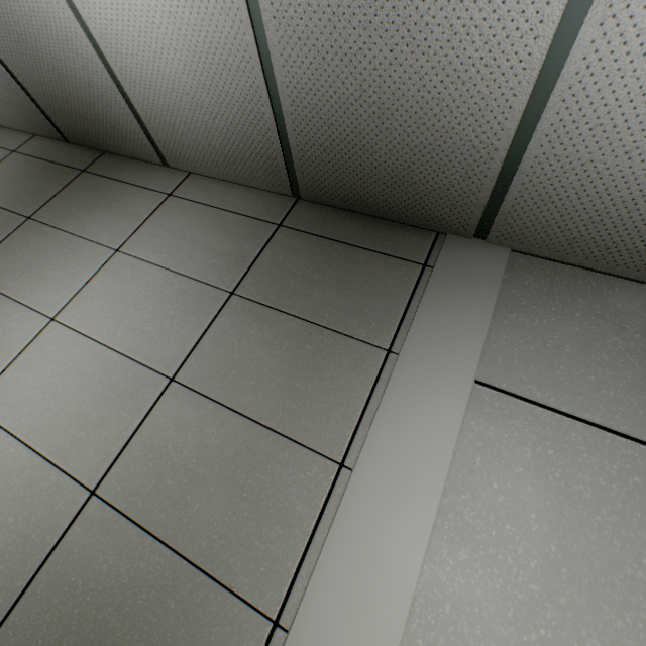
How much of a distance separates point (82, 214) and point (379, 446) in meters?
2.25

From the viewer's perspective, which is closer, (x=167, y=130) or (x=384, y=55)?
(x=384, y=55)

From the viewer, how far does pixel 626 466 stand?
1.07 metres

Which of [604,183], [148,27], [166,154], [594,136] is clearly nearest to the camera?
[594,136]

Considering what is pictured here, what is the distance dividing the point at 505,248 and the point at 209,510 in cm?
166

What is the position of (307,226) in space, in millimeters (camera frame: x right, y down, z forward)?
(-86, -528, 1770)

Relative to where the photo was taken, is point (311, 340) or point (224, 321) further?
point (224, 321)

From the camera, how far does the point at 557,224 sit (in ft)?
4.32

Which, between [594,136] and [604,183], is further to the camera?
[604,183]

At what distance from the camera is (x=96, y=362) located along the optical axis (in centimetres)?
150

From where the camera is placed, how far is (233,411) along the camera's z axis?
131 centimetres

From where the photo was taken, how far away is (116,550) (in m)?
1.12

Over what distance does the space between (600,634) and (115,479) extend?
1.62 meters

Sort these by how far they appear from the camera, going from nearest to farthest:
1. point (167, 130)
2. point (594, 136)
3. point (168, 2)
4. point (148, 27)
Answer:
1. point (594, 136)
2. point (168, 2)
3. point (148, 27)
4. point (167, 130)

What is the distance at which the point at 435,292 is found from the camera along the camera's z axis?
1.45m

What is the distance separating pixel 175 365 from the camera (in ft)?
4.75

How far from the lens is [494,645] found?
2.97 feet

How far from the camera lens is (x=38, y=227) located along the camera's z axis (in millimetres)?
2039

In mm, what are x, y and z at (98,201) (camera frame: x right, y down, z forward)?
(-1460, -791, 2100)

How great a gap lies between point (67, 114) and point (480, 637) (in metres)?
3.40

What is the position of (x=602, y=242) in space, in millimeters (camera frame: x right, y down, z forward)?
(1121, -322, 1298)

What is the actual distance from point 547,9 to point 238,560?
184 centimetres

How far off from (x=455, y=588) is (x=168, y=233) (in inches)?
81.0
